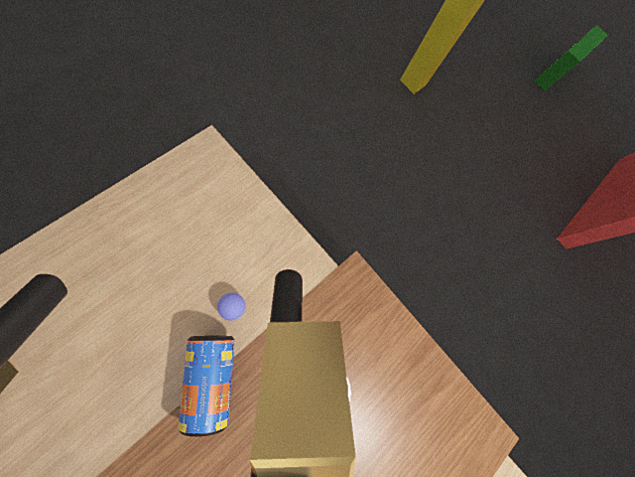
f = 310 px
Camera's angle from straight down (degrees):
18
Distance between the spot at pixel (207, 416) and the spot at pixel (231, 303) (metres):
0.149
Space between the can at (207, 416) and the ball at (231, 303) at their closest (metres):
0.023
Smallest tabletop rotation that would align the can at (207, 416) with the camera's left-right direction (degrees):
90
